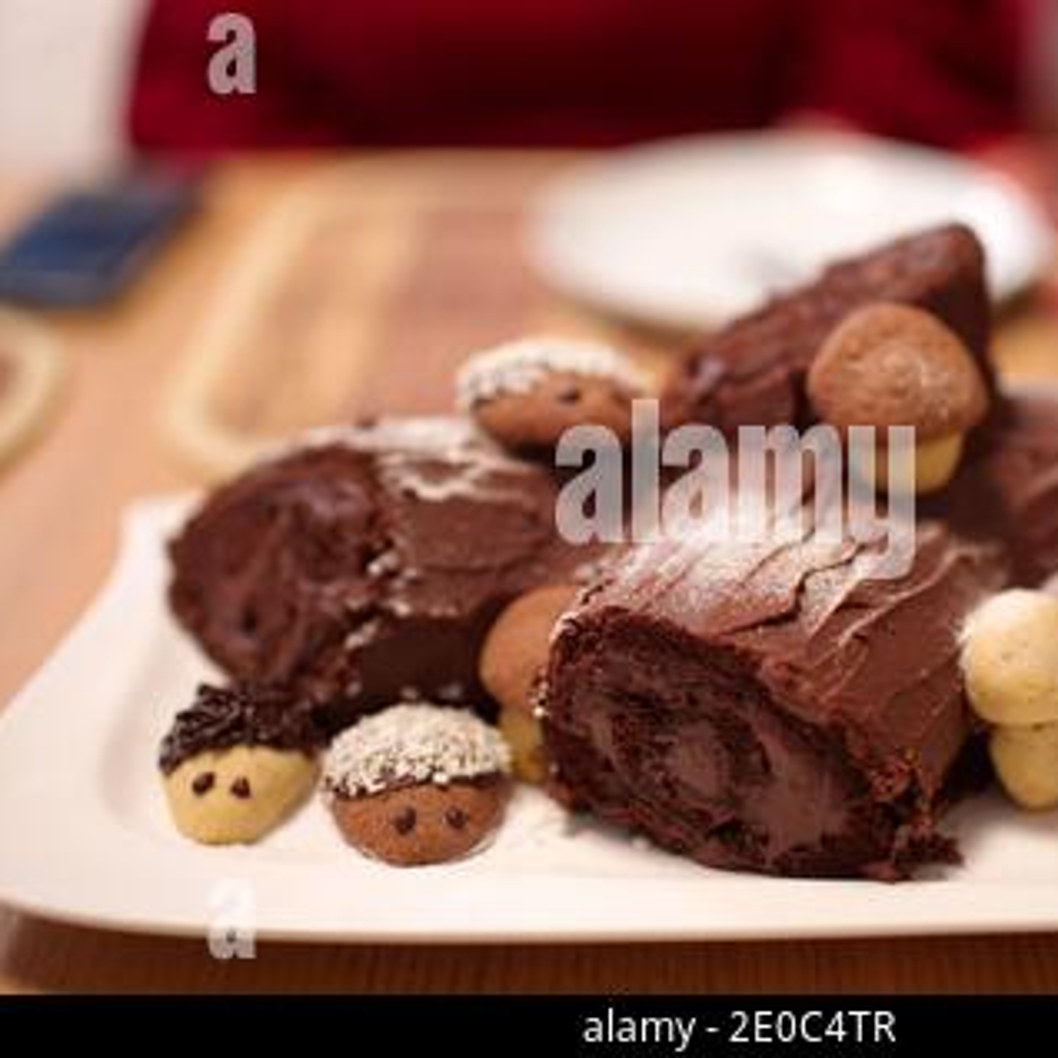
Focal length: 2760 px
A grasp on the chocolate yule log cake at (770, 700) requires a jaw opening of about 0.08 metres.
The estimated length of the blurred white bowl is 0.21 metres.
The chocolate yule log cake at (770, 700) lies at roughly 0.67 metres from the camera.
